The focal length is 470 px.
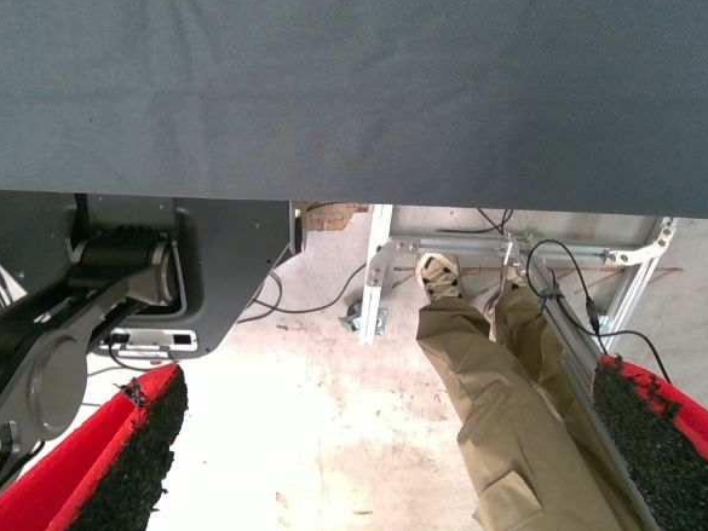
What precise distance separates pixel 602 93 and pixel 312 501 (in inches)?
84.14

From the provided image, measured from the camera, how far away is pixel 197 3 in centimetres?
19.8

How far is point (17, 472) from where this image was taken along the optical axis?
49.1cm

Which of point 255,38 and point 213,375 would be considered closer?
point 255,38

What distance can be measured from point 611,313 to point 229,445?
1.45 m

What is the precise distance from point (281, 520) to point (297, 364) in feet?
3.10

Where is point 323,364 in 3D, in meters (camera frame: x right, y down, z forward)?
(-0.104, 0.340, 1.609)

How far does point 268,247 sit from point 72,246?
15.34 inches

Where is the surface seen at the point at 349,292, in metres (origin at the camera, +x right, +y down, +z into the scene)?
(-0.015, 0.081, 1.447)

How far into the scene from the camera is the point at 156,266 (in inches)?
35.21

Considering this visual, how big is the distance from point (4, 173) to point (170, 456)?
0.751 ft

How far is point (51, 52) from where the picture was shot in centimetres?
20.6

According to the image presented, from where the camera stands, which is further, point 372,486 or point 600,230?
point 372,486

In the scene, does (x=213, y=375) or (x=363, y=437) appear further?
(x=363, y=437)

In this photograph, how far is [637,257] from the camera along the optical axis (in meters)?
1.23

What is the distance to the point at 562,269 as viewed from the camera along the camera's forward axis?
1.33 meters

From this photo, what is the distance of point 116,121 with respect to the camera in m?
0.23

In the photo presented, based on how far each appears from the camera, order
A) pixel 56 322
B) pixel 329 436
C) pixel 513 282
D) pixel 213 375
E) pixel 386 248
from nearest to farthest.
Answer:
pixel 56 322
pixel 386 248
pixel 513 282
pixel 213 375
pixel 329 436

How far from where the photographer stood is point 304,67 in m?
0.21

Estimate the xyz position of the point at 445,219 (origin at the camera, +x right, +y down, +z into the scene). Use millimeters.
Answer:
(253, -127, 1280)

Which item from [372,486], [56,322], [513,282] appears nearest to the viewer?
[56,322]

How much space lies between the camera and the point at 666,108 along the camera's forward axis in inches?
9.04

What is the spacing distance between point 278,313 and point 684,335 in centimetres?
137.9
